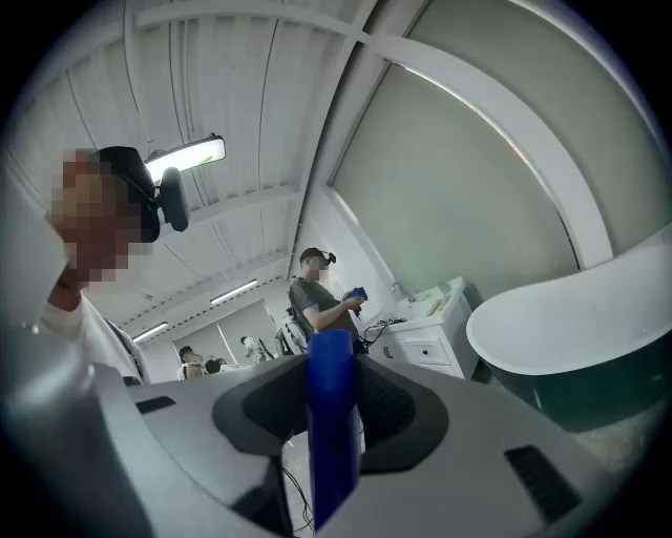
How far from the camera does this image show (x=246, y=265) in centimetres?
299.3

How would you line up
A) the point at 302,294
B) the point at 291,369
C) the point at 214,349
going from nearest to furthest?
1. the point at 291,369
2. the point at 302,294
3. the point at 214,349

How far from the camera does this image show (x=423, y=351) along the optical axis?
0.89 metres

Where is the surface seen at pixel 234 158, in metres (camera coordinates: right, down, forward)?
(-0.983, -1.089, 1.212)

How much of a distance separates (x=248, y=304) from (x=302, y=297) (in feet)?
11.33

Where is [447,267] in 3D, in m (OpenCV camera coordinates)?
(0.946, -0.012, 1.160)

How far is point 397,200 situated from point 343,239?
30.53 inches

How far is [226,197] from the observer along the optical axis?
1541mm

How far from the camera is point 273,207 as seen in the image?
2134 mm

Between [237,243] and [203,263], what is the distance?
68.8cm

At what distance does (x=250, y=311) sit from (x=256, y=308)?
0.18 meters

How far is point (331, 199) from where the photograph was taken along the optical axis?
1854 mm

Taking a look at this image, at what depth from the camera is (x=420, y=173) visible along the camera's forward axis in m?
1.06

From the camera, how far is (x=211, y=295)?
2.85 metres

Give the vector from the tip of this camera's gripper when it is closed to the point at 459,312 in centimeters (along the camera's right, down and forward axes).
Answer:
(84.4, 24.1, 77.6)

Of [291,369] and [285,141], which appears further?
[285,141]

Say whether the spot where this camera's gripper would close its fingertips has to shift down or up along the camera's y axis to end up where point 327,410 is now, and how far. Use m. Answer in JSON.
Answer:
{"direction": "down", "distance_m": 0.038}

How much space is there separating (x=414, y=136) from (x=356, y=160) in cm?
67.1

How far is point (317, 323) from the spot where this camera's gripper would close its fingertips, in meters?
0.81

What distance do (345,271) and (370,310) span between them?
1.955 feet

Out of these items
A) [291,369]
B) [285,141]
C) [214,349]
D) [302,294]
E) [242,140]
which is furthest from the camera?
[214,349]

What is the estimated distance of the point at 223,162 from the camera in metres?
1.17

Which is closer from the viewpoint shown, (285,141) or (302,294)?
(302,294)

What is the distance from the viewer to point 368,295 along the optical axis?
6.203ft

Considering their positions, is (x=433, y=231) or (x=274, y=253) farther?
(x=274, y=253)

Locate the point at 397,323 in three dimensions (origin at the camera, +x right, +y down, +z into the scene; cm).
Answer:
(45.1, 39.1, 106.3)

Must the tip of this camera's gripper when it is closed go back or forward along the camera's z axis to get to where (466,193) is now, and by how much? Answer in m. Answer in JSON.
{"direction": "forward", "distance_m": 0.748}
